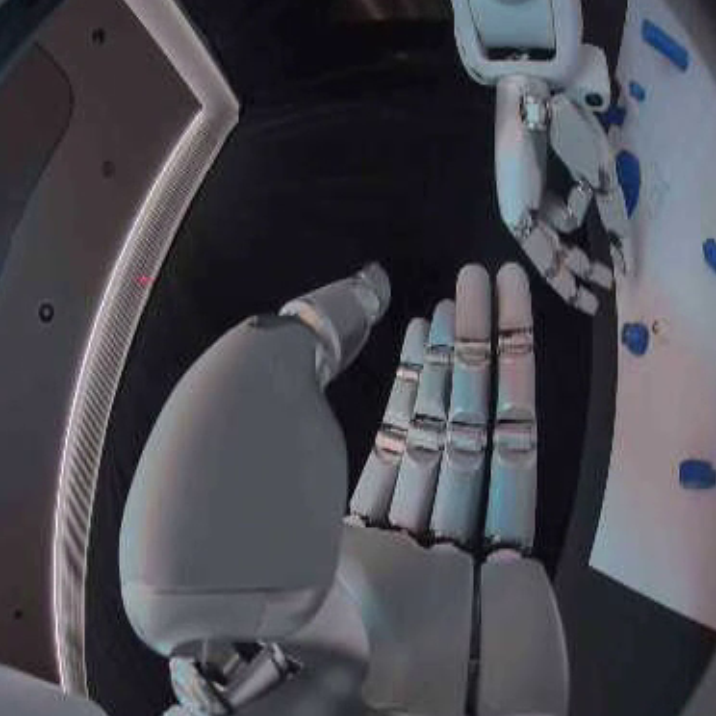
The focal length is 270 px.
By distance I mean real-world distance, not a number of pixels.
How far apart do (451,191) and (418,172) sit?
0.13 m

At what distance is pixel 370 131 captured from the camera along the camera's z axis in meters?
0.90

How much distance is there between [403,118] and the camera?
860 mm

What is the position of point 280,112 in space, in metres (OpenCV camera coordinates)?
(-0.417, -1.131, 1.196)

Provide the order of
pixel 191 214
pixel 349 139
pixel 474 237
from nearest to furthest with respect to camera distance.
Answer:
pixel 474 237 < pixel 349 139 < pixel 191 214

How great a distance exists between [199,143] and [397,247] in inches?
66.75

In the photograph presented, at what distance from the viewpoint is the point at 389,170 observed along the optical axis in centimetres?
81.8

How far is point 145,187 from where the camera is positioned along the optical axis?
49.14 inches

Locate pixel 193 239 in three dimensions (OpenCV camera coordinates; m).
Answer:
(-0.898, -0.540, 1.204)

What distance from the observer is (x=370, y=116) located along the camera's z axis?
92.2cm

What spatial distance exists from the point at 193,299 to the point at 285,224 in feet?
1.79

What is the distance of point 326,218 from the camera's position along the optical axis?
2.836ft

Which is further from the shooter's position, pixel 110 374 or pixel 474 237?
pixel 110 374

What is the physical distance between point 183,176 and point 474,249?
5.984ft

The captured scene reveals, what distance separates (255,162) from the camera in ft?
3.76

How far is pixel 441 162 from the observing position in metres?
0.76

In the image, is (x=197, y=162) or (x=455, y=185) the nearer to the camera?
(x=455, y=185)

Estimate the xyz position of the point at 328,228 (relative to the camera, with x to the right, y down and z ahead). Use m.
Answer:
(-0.098, -0.359, 0.850)

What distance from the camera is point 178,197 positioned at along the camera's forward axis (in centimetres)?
136.3

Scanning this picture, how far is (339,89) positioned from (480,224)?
96.2 cm

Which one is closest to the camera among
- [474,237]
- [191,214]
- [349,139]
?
[474,237]

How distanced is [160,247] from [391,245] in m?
1.53

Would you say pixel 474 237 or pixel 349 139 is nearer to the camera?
pixel 474 237
